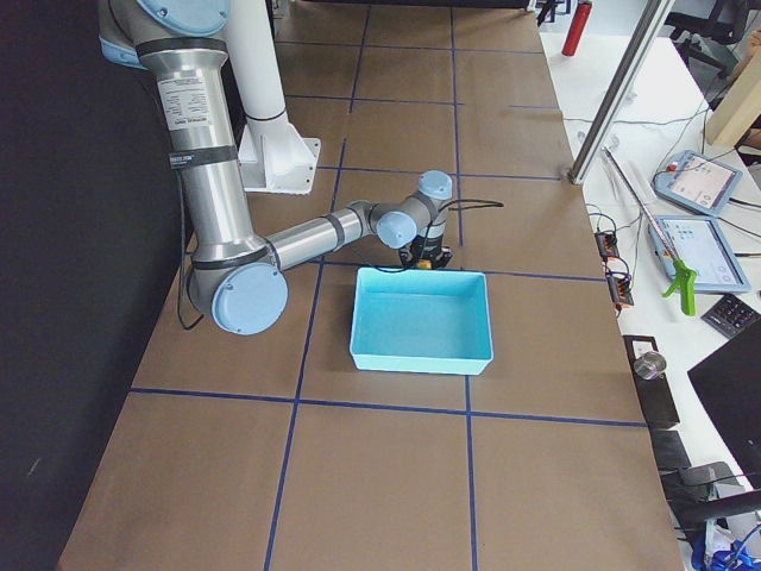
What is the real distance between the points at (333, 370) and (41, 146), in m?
0.74
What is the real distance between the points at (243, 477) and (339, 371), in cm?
30.4
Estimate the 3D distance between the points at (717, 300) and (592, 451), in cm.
70.5
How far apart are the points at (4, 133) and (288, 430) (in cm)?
75.5
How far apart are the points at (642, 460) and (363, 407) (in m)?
0.62
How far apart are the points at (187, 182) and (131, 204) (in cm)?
62.8
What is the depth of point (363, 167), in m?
1.49
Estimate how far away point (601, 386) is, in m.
1.04
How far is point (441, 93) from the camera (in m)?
1.73
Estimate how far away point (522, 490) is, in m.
0.91
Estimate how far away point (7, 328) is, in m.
0.78
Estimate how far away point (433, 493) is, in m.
0.91
